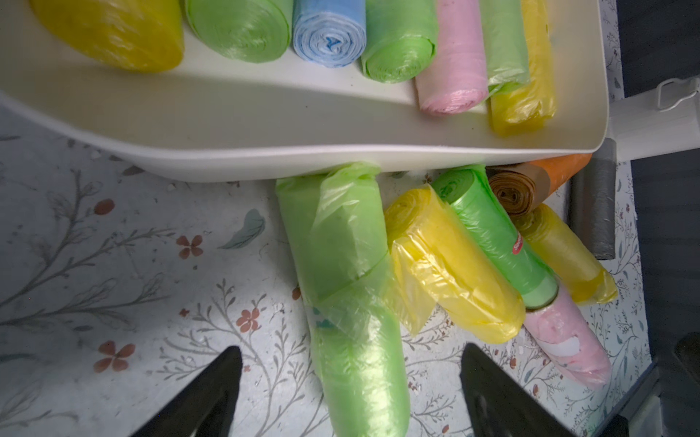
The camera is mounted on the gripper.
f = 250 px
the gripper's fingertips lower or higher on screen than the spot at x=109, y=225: Lower.
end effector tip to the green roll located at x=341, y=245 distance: 5 cm.
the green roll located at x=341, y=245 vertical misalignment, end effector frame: 2 cm up.
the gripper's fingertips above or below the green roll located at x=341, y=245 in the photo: Below.
